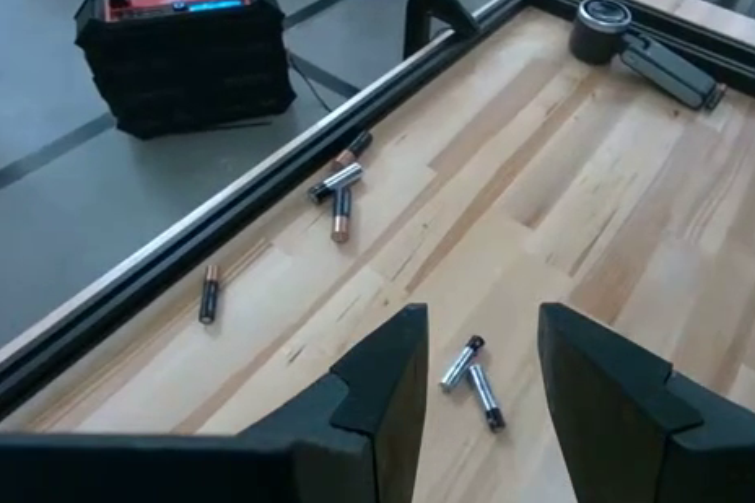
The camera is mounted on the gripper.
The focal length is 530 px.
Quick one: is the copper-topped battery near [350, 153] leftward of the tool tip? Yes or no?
Yes
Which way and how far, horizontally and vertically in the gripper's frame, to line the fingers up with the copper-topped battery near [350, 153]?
The gripper should go 9.2 centimeters to the left and 3.4 centimeters down.
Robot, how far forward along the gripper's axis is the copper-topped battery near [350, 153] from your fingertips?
I'd say 36.3 centimeters.
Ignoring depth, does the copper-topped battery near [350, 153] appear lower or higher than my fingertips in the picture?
The copper-topped battery near [350, 153] is higher in the picture.
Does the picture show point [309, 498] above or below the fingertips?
Point [309, 498] appears below the fingertips in the picture.
